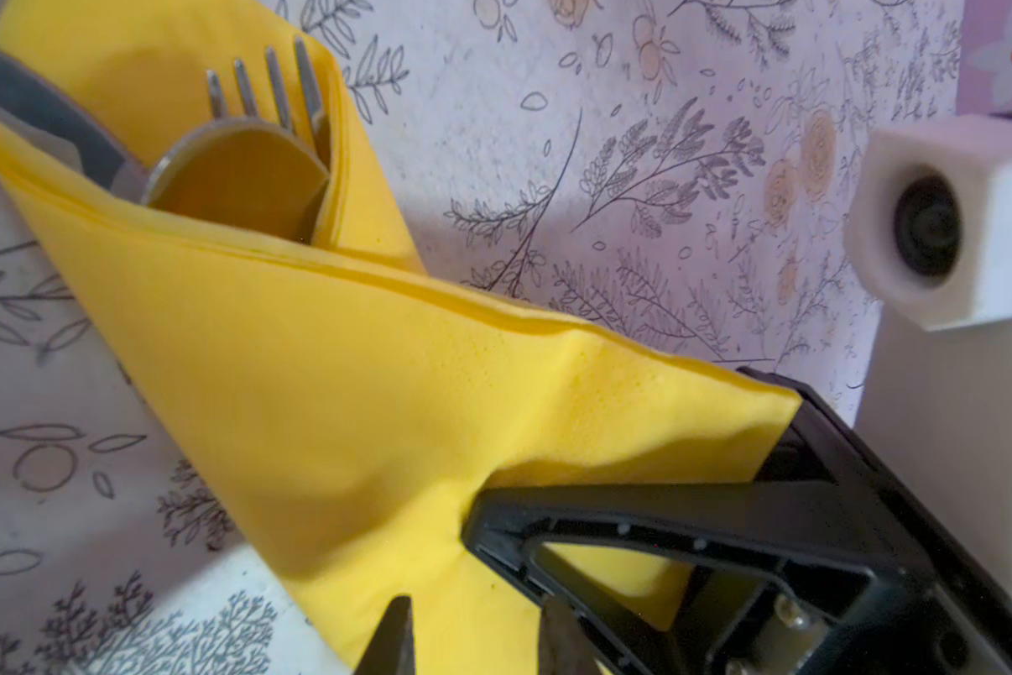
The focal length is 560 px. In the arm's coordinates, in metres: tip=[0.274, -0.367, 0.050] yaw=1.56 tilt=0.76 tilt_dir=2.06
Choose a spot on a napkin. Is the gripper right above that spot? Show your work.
Napkin: at (355, 392)
Going straight down, the gripper lands at: (387, 556)
Offset right in the picture ≈ -0.010 m
Offset up in the picture ≈ 0.036 m
Picture right, in the arm's axes = (cos(yaw), sin(yaw)) = (cos(1.56), sin(1.56)) = (0.011, 1.000)
Picture up, in the arm's axes = (-sin(yaw), cos(yaw)) = (-1.000, 0.011)
Move = offset right × picture right + offset up × picture up = -0.010 × (0.011, 1.000) + 0.036 × (-1.000, 0.011) = (-0.036, -0.010) m
Target = tip + move = (0.274, -0.367) + (-0.036, -0.010) = (0.238, -0.377) m
Length of the move = √((-0.036)² + (-0.010)²) = 0.037 m
Lined up (within 0.02 m)? 0.037 ≥ 0.02, so no
